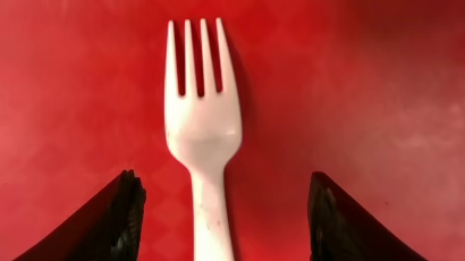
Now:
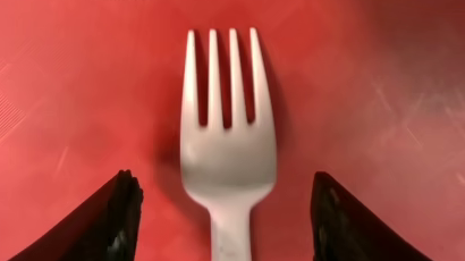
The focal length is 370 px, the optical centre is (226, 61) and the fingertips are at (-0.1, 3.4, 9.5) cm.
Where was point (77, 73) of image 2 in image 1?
[83, 58]
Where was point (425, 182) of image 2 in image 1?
[366, 145]
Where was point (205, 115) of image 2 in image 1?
[183, 87]
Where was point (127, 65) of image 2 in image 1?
[122, 50]
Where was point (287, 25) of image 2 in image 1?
[246, 15]
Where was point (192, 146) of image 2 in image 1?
[174, 113]
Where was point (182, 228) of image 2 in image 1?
[168, 191]
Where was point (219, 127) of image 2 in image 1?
[194, 96]
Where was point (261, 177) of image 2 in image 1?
[230, 138]
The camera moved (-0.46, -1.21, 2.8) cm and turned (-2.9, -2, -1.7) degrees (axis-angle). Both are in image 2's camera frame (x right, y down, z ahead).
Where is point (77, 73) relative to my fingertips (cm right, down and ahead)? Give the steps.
In image 1: (83, 58)
Lens distortion: small
Corrected for the turn = (83, 58) rotated by (2.9, 2, 1.7) degrees = (98, 35)
Parallax in y = 35 - 73 = -38 px
Pixels from centre = 35 - 61 = -26 px
Depth = (focal length × move down - pixels from centre × move ahead) / parallax = (370 × (-1.21) - (-26) × 2.8) / (-38) = (-447.7 - (-72.8)) / (-38) = -374.9 / (-38) = 9.9 cm
Right of the camera = (x - centre x) × depth / focal length = (77 - 226) × 9.9 / 370 = -4.0 cm
Down from the camera = (y - centre y) × depth / focal length = (73 - 61) × 9.9 / 370 = 0.3 cm
Offset = (right, down, depth) - fingertips = (-4.0, 0.3, 9.9) - (-0.1, 3.4, 9.5) = (-3.9, -3.1, 0.4) cm
Between the fingers? no
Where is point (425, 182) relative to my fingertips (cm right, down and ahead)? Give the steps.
In image 1: (366, 145)
Lens distortion: small
Corrected for the turn = (366, 145) rotated by (2.9, 2, 1.7) degrees = (377, 131)
Parallax in y = 131 - 182 = -51 px
Pixels from centre = 131 - 61 = 70 px
Depth = (focal length × move down - pixels from centre × move ahead) / parallax = (370 × (-1.21) - 70 × 2.8) / (-51) = (-447.7 - 196) / (-51) = -643.7 / (-51) = 12.6 cm
Right of the camera = (x - centre x) × depth / focal length = (425 - 226) × 12.6 / 370 = 6.8 cm
Down from the camera = (y - centre y) × depth / focal length = (182 - 61) × 12.6 / 370 = 4.1 cm
Offset = (right, down, depth) - fingertips = (6.8, 4.1, 12.6) - (-0.1, 3.4, 9.5) = (6.9, 0.7, 3.1) cm
Between the fingers? no
